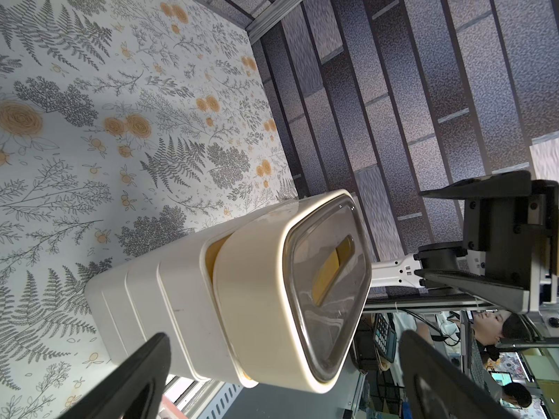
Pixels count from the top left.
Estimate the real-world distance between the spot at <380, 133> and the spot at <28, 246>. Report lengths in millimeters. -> Approx. 800 mm
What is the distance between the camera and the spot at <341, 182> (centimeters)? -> Approx. 82.4 cm
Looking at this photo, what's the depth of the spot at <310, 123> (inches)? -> Approx. 32.8 in
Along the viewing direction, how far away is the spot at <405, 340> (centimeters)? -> Approx. 9.1 cm
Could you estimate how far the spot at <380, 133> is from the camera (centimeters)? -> Approx. 73.0 cm
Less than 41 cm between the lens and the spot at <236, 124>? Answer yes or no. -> No
